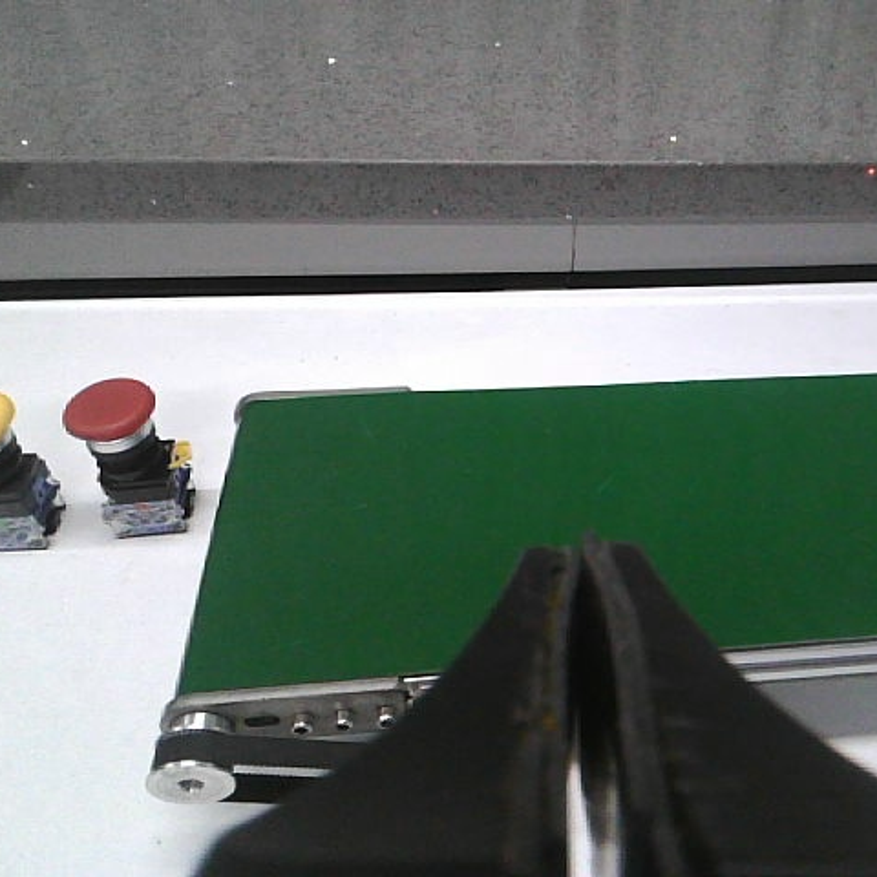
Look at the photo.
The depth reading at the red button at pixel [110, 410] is 40 centimetres.
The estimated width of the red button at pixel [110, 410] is 4 centimetres.
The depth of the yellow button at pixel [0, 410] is 40 centimetres.
